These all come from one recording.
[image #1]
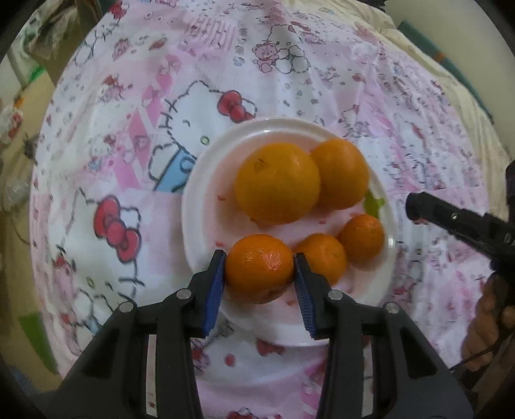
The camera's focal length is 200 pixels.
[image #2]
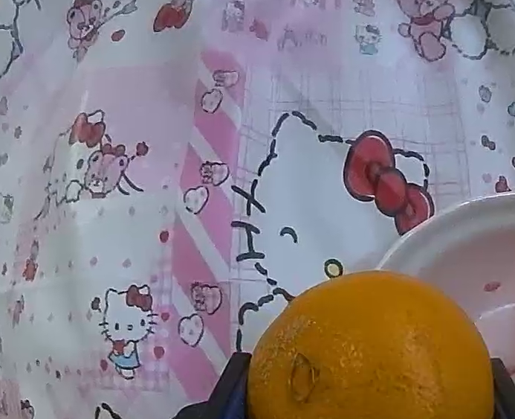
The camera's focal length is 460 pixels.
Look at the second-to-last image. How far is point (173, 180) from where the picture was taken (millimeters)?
141 mm.
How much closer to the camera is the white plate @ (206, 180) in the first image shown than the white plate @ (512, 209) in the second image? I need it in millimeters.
44 mm.
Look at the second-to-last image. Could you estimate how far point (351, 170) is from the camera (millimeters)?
144 mm.
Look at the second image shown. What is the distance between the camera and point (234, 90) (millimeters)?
231 mm.
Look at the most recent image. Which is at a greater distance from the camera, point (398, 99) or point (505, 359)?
Point (398, 99).
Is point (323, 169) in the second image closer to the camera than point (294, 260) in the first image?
No.
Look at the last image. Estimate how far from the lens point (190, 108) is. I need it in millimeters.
228 mm.
